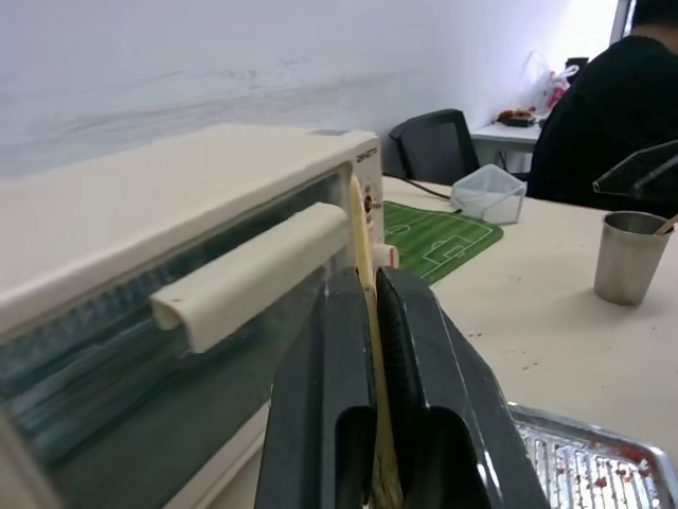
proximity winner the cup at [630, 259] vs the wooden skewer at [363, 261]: The wooden skewer.
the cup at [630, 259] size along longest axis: 0.097 metres.
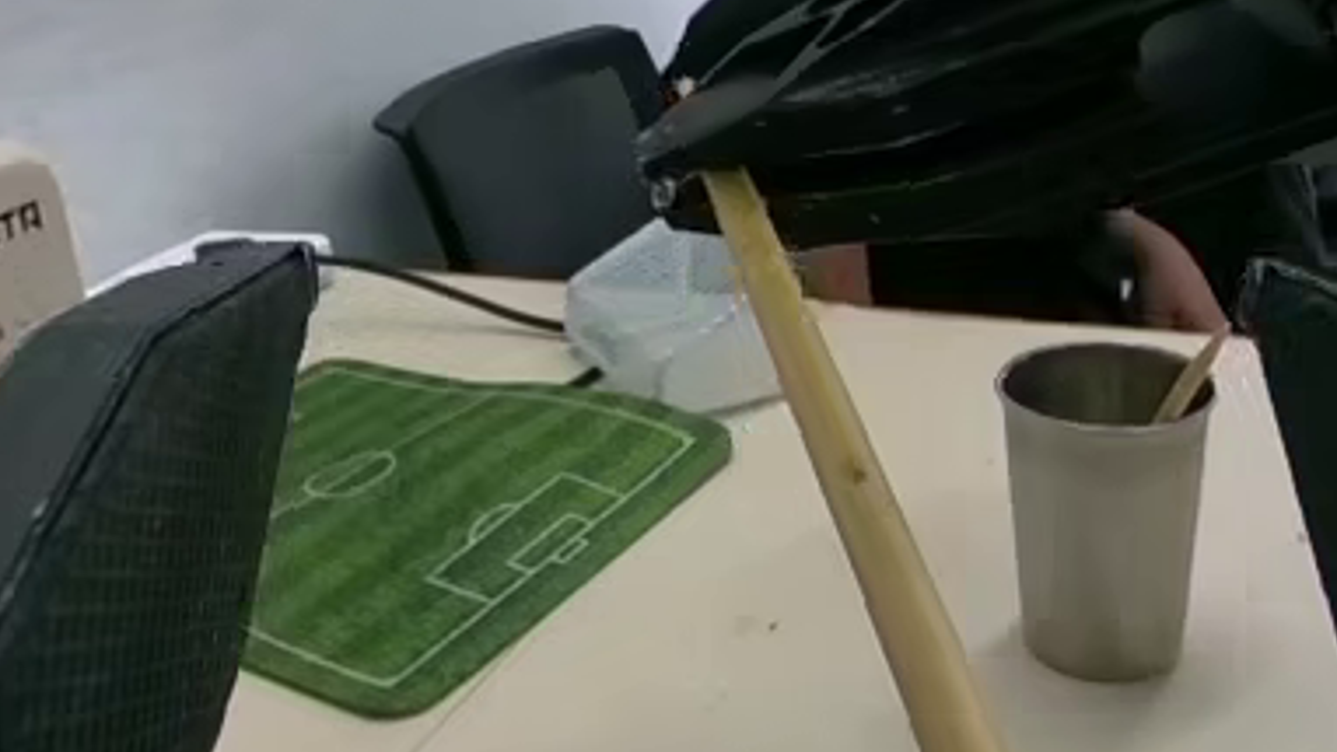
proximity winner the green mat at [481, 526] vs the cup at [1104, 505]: The cup.
